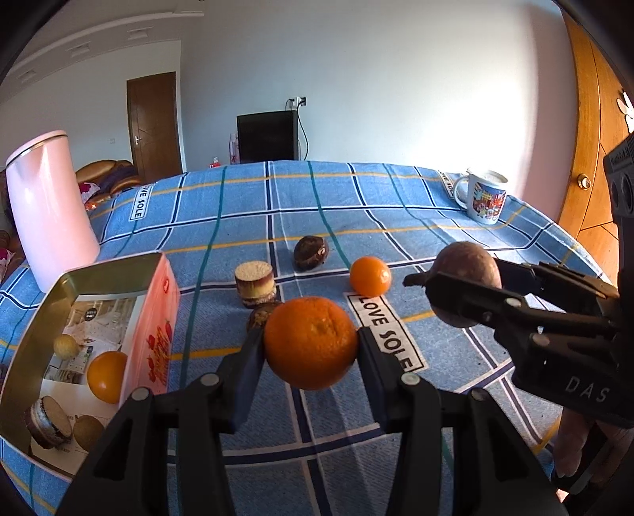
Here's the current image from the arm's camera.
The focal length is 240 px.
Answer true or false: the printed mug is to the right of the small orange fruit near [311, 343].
true
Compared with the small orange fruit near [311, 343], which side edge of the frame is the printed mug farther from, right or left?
left
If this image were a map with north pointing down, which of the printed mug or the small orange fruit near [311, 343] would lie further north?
the small orange fruit
